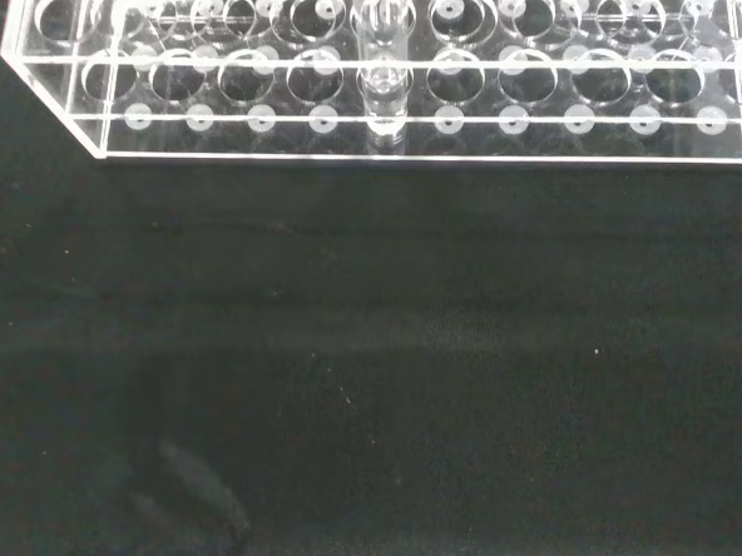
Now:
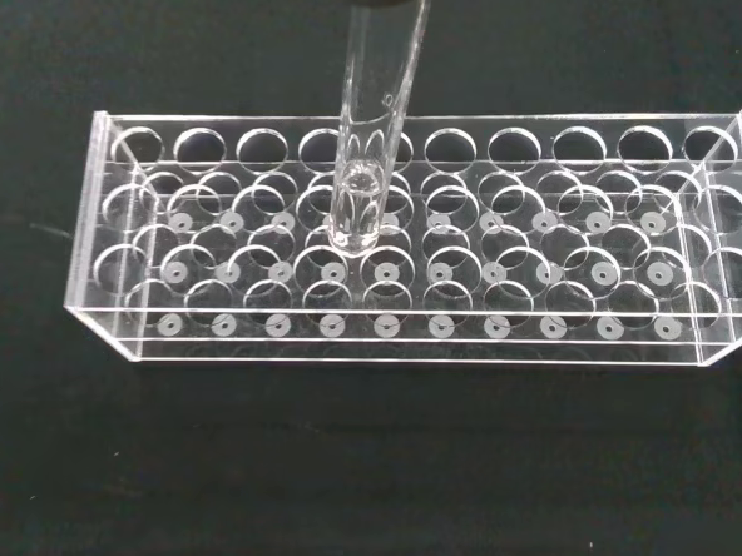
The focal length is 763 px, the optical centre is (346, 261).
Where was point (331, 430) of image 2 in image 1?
[321, 232]
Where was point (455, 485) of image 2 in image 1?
[458, 291]
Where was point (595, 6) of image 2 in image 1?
out of view
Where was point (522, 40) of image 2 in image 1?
out of view
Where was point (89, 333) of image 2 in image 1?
[50, 126]
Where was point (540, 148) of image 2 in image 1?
out of view
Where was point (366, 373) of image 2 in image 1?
[362, 173]
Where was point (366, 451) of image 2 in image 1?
[359, 255]
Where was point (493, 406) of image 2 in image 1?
[504, 208]
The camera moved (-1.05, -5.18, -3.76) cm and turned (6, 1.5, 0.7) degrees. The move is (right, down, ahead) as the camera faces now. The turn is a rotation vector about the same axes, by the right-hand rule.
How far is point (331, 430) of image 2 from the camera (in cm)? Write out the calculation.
In image 1: (321, 232)
Lens distortion: small
With the camera's turn undone = (321, 232) rotated by (-6, -1.5, -0.7) degrees = (301, 312)
Disparity in y = 312 - 430 = -118 px
Pixels from centre = 312 - 261 = 51 px
Depth = (focal length · move down - pixels from centre · move ahead) / disparity = (763 · (-5.18) - 51 · (-3.76)) / (-118) = (-3952.34 - (-191.76)) / (-118) = -3760.58 / (-118) = 31.9 cm
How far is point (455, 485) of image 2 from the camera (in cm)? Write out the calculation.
In image 1: (458, 291)
Lens distortion: small
With the camera's turn undone = (458, 291) rotated by (-6, -1.5, -0.7) degrees = (439, 370)
Disparity in y = 370 - 485 = -115 px
Pixels from centre = 370 - 261 = 109 px
Depth = (focal length · move down - pixels from centre · move ahead) / disparity = (763 · (-5.18) - 109 · (-3.76)) / (-115) = (-3952.34 - (-409.84)) / (-115) = -3542.5 / (-115) = 30.8 cm
